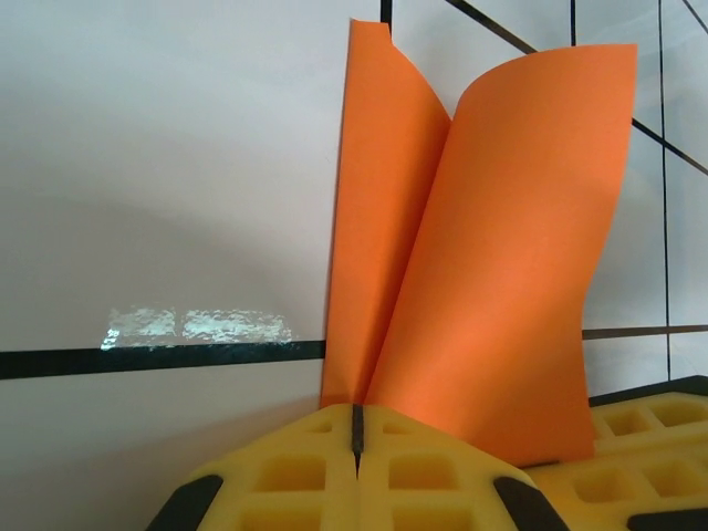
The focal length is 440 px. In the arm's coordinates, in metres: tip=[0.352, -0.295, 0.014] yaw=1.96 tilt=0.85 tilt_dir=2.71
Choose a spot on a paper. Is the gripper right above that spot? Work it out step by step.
Paper: pixel (478, 360)
Where the gripper would land: (343, 422)
Offset right in the picture ≈ 0.024 m
Offset up in the picture ≈ 0.014 m
Picture right, in the arm's axes = (cos(yaw), sin(yaw)) = (cos(1.96), sin(1.96)) = (-0.379, 0.925)
Picture up, in the arm's axes = (-sin(yaw), cos(yaw)) = (-0.925, -0.379)
Move = offset right × picture right + offset up × picture up = 0.024 × (-0.379, 0.925) + 0.014 × (-0.925, -0.379) = (-0.022, 0.017) m
Target = tip + move = (0.352, -0.295) + (-0.022, 0.017) = (0.330, -0.278) m
Distance to move = √((-0.022)² + 0.017²) = 0.028 m
Lined up (within 0.02 m)? 0.028 ≥ 0.02, so no
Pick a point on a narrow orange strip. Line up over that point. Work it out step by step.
Narrow orange strip: pixel (396, 121)
Where the gripper would land: (343, 422)
Offset right in the picture ≈ 0.013 m
Offset up in the picture ≈ 0.071 m
Picture right, in the arm's axes = (cos(yaw), sin(yaw)) = (cos(1.96), sin(1.96)) = (-0.379, 0.925)
Picture up, in the arm's axes = (-sin(yaw), cos(yaw)) = (-0.925, -0.379)
Move = offset right × picture right + offset up × picture up = 0.013 × (-0.379, 0.925) + 0.071 × (-0.925, -0.379) = (-0.071, -0.015) m
Target = tip + move = (0.352, -0.295) + (-0.071, -0.015) = (0.281, -0.310) m
Distance to move = √((-0.071)² + (-0.015)²) = 0.073 m
Lined up before the move (within 0.02 m)? 0.073 ≥ 0.02, so no
